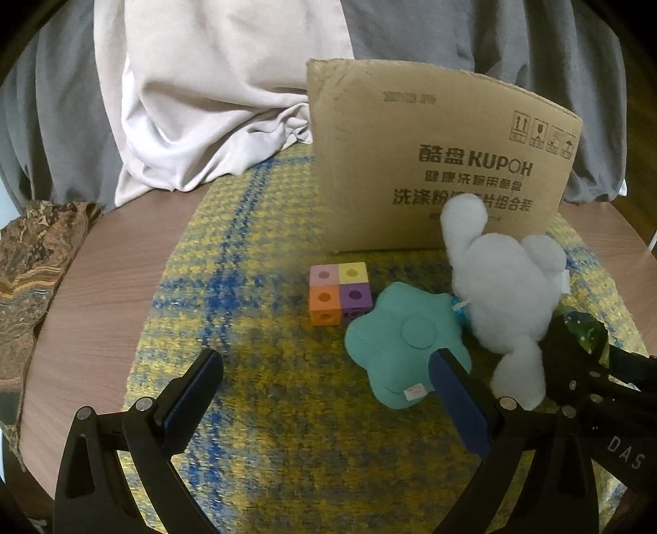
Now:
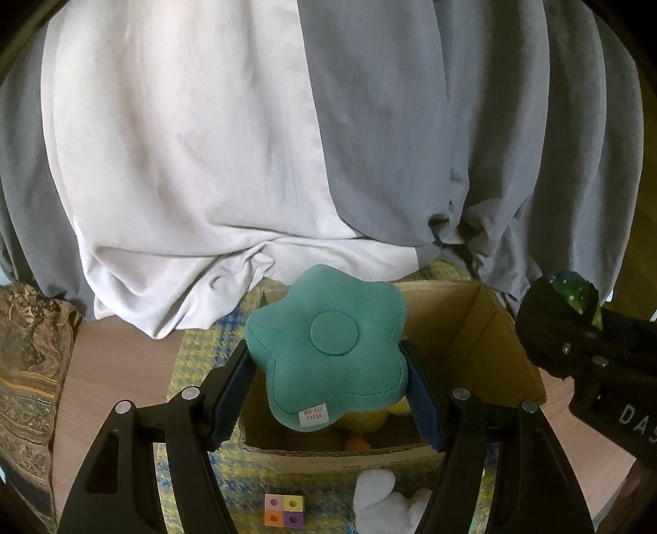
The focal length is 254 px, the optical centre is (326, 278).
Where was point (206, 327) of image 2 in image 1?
[238, 173]
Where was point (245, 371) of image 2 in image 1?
on the gripper
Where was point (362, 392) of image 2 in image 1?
moved
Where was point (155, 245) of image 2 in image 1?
[203, 83]
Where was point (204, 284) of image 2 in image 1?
[241, 131]
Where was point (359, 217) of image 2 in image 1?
hidden
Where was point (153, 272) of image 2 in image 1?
[191, 123]
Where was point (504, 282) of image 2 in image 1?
hidden
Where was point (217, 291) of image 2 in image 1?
[253, 137]
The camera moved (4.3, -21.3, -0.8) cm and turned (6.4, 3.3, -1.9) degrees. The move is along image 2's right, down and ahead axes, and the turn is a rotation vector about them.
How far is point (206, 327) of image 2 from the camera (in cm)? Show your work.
Same point in image 1: (238, 173)
Lens distortion: too large to triangulate
Depth ≈ 37.7 cm
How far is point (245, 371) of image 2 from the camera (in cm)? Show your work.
Same point in image 1: it moves with the camera, so can't triangulate
Depth ≈ 9.6 cm
